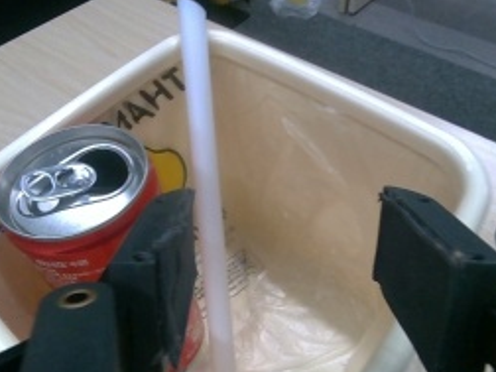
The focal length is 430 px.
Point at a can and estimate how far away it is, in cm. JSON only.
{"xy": [75, 189], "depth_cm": 14.8}
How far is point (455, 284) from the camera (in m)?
0.069
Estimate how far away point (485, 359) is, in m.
0.072
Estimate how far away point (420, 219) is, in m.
0.083
